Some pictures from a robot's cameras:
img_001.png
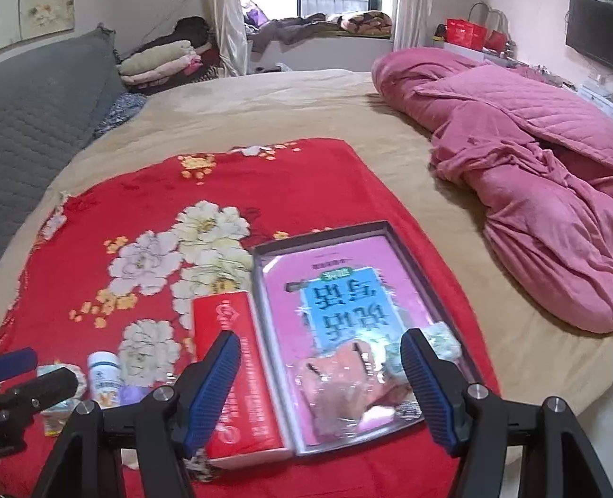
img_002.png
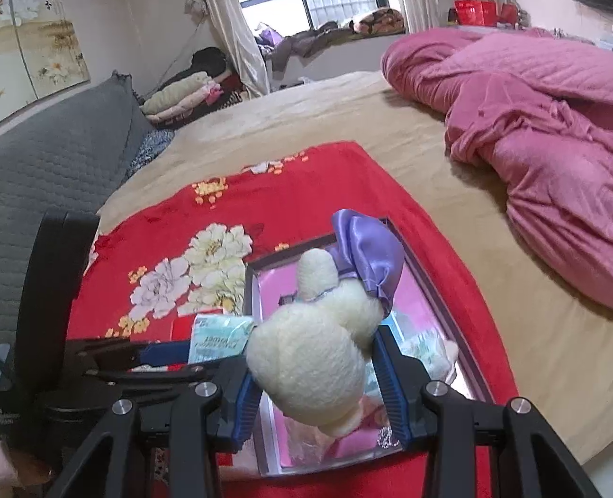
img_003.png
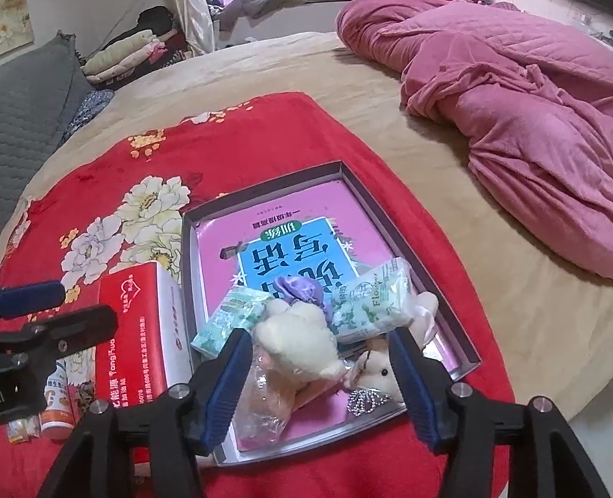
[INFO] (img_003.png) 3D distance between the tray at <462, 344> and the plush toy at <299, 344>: 0.143 m
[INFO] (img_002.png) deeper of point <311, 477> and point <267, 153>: point <267, 153>
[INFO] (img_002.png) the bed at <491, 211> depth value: 0.415 m
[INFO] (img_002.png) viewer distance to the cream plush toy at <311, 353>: 0.090 m
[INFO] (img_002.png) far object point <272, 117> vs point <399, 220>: point <272, 117>
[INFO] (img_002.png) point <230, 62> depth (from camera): 2.143 m
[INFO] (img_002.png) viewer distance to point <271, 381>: 0.086 m
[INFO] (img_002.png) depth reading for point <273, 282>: 0.423 m
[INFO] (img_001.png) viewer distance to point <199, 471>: 0.201 m
